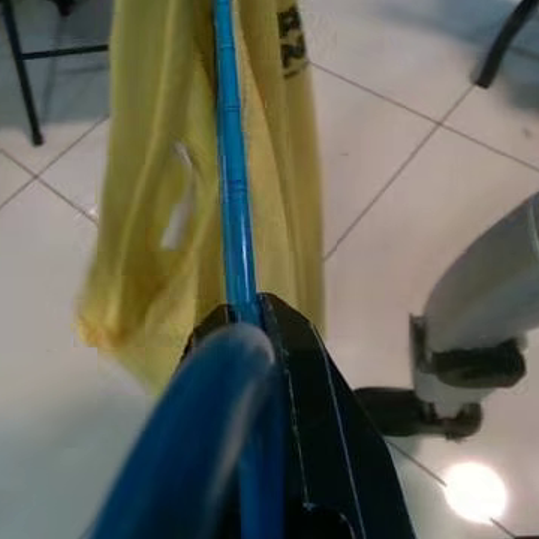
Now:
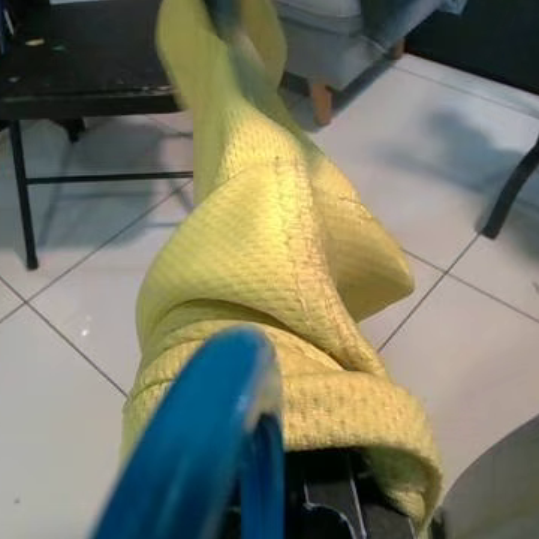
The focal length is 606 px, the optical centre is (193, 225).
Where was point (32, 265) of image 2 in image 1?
[37, 141]
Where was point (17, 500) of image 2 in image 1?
[49, 350]
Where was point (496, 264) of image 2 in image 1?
[488, 112]
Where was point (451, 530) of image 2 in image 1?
[430, 329]
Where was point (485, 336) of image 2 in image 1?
[475, 181]
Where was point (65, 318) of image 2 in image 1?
[74, 188]
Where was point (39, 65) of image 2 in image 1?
out of view
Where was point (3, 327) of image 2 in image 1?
[17, 200]
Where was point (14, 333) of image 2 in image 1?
[27, 205]
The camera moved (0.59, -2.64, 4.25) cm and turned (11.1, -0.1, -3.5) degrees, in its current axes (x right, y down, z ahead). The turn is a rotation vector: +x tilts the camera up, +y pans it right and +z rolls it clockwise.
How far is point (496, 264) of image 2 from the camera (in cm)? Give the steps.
Match in image 1: (488, 112)
Lens distortion: small
Without the rotation = (488, 112) rotated by (-11.1, 0.1, 3.5) degrees = (488, 248)
Parallax in y = 248 - 264 = -16 px
Pixels from centre = 248 - 225 = 23 px
Depth = (focal length × move down - pixels from centre × move ahead) / parallax = (606 × (-2.64) - 23 × 4.25) / (-16) = (-1599.84 - 97.75) / (-16) = -1697.59 / (-16) = 106.1 cm
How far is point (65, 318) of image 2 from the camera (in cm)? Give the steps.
Match in image 1: (74, 188)
Lens distortion: small
Without the rotation = (74, 188) rotated by (-11.1, 0.1, 3.5) degrees = (73, 299)
Parallax in y = 299 - 318 = -19 px
Pixels from centre = 299 - 225 = 74 px
Depth = (focal length × move down - pixels from centre × move ahead) / parallax = (606 × (-2.64) - 74 × 4.25) / (-19) = (-1599.84 - 314.5) / (-19) = -1914.34 / (-19) = 100.8 cm
